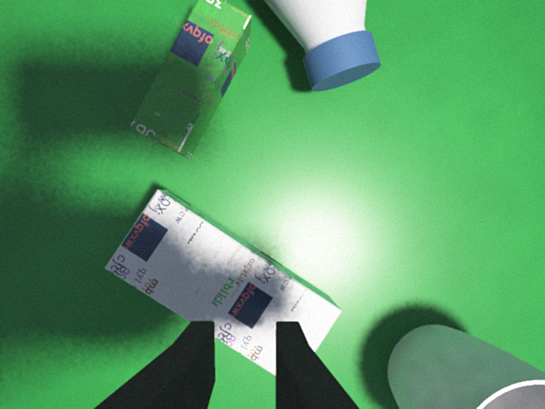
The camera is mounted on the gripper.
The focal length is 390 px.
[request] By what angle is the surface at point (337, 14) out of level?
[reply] 22 degrees.
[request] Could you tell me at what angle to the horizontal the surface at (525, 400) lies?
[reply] 86 degrees.
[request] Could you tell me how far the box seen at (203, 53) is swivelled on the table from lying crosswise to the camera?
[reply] 62 degrees.
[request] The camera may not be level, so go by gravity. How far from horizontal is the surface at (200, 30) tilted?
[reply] 0 degrees.
